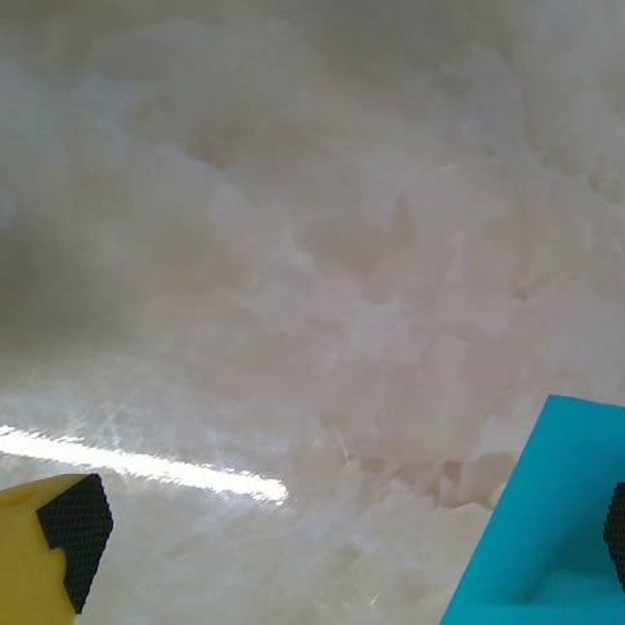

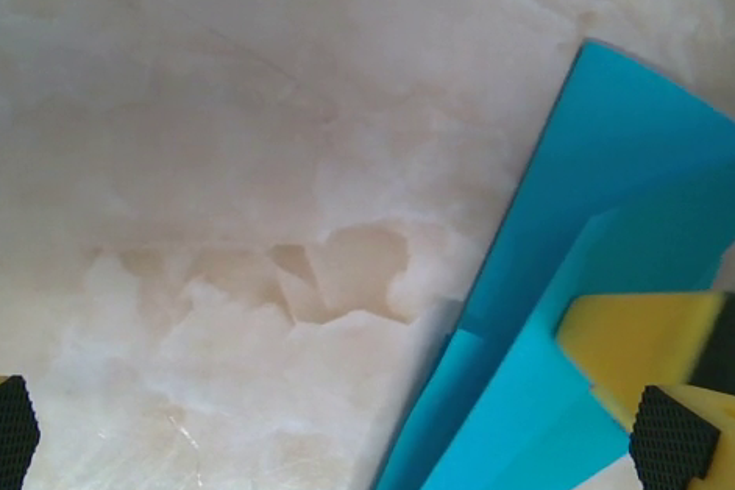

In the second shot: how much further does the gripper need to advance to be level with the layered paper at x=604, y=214 Around 3.9 inches forward.
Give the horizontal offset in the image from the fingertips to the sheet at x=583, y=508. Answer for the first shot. Probably 4.3 inches to the right.
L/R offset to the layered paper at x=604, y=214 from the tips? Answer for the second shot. 3.4 inches to the right to line up with the layered paper at x=604, y=214.
